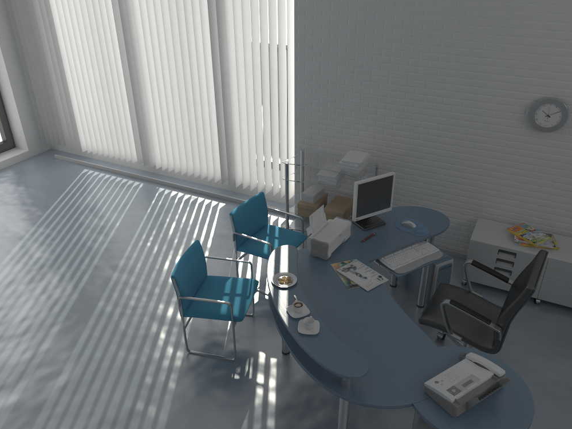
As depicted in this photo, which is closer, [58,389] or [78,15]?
[58,389]

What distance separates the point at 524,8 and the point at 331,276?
2.51m

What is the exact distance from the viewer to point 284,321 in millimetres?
2838

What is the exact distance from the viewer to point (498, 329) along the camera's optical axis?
3.20 m

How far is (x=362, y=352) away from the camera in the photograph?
282 cm

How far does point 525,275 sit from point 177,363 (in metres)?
2.52

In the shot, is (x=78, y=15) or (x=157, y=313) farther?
(x=78, y=15)

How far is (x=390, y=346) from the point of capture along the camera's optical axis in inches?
112

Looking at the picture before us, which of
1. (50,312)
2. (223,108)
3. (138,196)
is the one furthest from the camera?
(138,196)

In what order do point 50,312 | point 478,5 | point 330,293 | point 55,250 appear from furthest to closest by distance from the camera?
point 55,250
point 50,312
point 478,5
point 330,293

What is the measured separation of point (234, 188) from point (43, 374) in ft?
10.3

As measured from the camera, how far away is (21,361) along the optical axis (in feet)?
12.5

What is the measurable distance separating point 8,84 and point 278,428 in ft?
19.5

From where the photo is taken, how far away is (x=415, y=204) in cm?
497

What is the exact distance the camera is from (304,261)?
3.60 metres

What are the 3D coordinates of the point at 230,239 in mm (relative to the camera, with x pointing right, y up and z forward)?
(-579, -262, 5290)

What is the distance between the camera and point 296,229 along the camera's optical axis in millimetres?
5231

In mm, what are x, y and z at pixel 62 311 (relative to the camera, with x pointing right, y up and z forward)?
(-1903, -822, 4317)

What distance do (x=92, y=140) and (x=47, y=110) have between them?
0.85 m

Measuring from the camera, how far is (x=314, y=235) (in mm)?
3665

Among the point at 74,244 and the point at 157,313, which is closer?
the point at 157,313

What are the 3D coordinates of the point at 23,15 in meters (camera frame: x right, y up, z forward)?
(-3.33, 2.53, 6.44)

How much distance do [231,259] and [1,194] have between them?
12.7 ft
